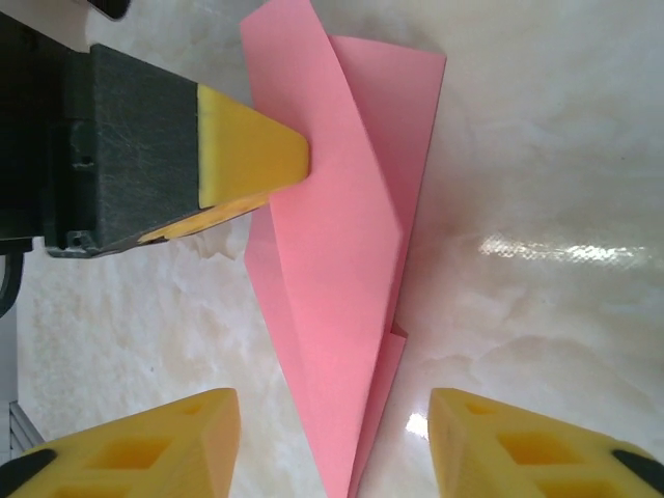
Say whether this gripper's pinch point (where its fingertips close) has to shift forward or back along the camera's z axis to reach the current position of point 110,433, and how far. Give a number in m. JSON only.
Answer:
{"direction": "back", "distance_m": 0.024}

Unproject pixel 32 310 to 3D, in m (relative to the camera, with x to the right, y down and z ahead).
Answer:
(-0.377, 0.072, 0.507)

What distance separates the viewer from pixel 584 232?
0.369ft

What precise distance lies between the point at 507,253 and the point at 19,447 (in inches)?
28.38

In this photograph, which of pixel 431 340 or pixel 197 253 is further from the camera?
pixel 197 253

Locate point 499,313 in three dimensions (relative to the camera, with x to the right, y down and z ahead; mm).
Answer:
(53, 19, 128)

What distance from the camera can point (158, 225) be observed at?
107mm

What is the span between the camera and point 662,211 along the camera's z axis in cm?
10.1

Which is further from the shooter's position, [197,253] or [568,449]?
[197,253]

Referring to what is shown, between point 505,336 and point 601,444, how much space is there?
6.4cm

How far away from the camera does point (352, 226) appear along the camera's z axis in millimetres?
130

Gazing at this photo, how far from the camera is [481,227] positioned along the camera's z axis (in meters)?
0.131

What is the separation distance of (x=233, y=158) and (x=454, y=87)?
7.9 centimetres

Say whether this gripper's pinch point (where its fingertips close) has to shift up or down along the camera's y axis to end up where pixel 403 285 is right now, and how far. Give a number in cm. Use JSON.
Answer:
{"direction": "up", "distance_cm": 2.3}

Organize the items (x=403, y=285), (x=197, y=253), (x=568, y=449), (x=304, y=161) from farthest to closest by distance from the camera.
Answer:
1. (x=197, y=253)
2. (x=403, y=285)
3. (x=304, y=161)
4. (x=568, y=449)

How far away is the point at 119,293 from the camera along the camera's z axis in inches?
12.72

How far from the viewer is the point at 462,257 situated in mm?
136

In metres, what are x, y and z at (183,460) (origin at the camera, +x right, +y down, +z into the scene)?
(-0.023, 0.032, 0.062)

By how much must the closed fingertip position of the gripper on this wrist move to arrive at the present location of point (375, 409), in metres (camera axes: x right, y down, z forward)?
(0.015, 0.022, 0.056)

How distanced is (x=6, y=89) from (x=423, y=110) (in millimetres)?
117

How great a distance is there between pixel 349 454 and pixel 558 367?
0.081 m

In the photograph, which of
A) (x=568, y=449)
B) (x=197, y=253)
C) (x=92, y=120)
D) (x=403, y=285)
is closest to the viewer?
(x=568, y=449)

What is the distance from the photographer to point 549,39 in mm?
117

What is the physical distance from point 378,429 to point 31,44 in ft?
0.531

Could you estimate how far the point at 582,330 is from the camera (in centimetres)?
11.3

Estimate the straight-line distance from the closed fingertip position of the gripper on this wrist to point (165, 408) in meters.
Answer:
0.036
